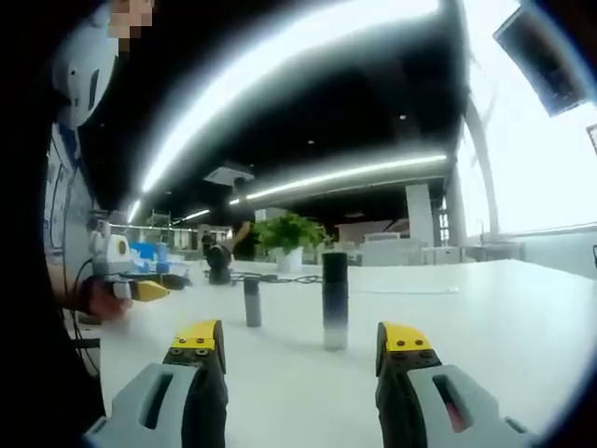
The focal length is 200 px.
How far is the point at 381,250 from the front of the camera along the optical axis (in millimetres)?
1410

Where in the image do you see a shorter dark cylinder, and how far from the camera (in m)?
[252, 301], 0.288 m

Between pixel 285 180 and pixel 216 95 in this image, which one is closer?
pixel 216 95

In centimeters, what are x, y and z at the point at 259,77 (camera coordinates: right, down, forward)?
(-52.8, -170.0, 167.3)

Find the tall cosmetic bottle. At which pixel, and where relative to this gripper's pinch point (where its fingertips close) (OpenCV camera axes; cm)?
[336, 301], offset (2.2, 2.7, 9.0)

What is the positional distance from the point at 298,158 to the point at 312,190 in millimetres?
1361

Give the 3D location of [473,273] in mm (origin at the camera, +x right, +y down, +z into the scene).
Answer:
(591, 155, 504)

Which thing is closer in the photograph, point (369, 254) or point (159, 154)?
point (369, 254)

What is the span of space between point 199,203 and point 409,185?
573.9cm

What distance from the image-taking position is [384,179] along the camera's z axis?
14.223ft

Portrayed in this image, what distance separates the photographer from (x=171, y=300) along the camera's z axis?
0.37 meters

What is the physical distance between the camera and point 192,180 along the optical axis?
3846 mm

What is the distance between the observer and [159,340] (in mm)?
178

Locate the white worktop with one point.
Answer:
[485, 318]

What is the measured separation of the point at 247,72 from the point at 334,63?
36.80 inches

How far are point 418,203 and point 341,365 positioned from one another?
529.2 centimetres

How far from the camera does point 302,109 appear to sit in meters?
2.29

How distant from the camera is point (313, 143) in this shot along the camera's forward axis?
3.07 metres

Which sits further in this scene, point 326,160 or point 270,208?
point 270,208

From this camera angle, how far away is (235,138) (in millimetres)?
2748
